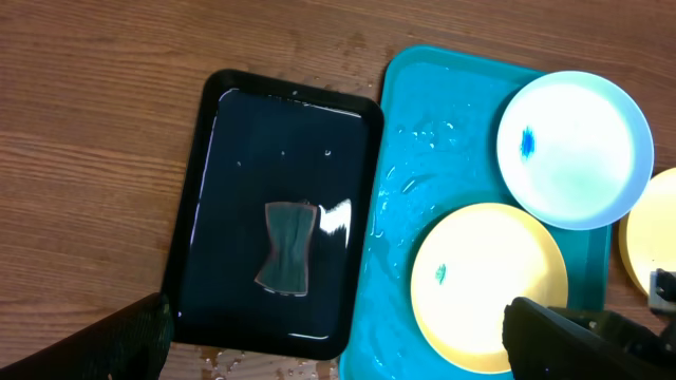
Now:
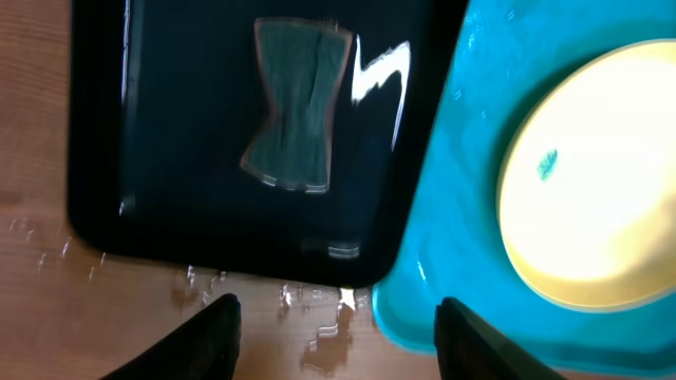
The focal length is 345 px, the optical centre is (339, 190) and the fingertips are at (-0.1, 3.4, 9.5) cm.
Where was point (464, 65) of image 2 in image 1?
[381, 218]
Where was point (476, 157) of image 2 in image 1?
[397, 271]
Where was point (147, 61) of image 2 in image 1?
[205, 228]
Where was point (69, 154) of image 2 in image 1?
[161, 285]
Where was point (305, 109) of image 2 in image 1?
[292, 248]
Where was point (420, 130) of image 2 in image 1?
[357, 255]
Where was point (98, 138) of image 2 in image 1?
[174, 271]
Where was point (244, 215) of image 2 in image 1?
[255, 314]
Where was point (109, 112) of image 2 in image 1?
[181, 256]
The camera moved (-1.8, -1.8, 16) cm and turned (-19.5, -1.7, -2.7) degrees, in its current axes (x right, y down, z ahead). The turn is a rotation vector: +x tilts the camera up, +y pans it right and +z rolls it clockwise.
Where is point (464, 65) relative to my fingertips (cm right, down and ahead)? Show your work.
In image 1: (381, 218)
Lens distortion: small
Corrected for the turn = (381, 218) rotated by (19.5, 1.7, 2.7) degrees = (394, 101)
Shift in x = 394 - 464 = -70 px
Pixels from centre = 394 - 339 = 55 px
Depth = (focal length * move right - pixels from centre * move ahead) / shift = (345 * (-1.8) - 55 * 16) / (-70) = (-621 - 880) / (-70) = -1501 / (-70) = 21.4 cm
Right of the camera = (x - centre x) * depth / focal length = (464 - 339) * 21.4 / 345 = 7.8 cm
Down from the camera = (y - centre y) * depth / focal length = (65 - 190) * 21.4 / 345 = -7.8 cm
From the fingertips = (right, down, depth) - fingertips = (7.8, -7.8, 21.4) - (-0.1, 3.4, 9.5) = (7.9, -11.2, 11.9) cm
Would the fingertips close on that exact spot? no
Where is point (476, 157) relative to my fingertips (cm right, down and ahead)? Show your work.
In image 1: (397, 271)
Lens distortion: small
Corrected for the turn = (397, 271) rotated by (19.5, 1.7, 2.7) degrees = (405, 155)
Shift in x = 405 - 476 = -71 px
Pixels from centre = 405 - 339 = 66 px
Depth = (focal length * move right - pixels from centre * move ahead) / shift = (345 * (-1.8) - 66 * 16) / (-71) = (-621 - 1056) / (-71) = -1677 / (-71) = 23.6 cm
Right of the camera = (x - centre x) * depth / focal length = (476 - 339) * 23.6 / 345 = 9.4 cm
Down from the camera = (y - centre y) * depth / focal length = (157 - 190) * 23.6 / 345 = -2.3 cm
From the fingertips = (right, down, depth) - fingertips = (9.4, -2.3, 23.6) - (-0.1, 3.4, 9.5) = (9.5, -5.7, 14.1) cm
Would the fingertips close on that exact spot? no
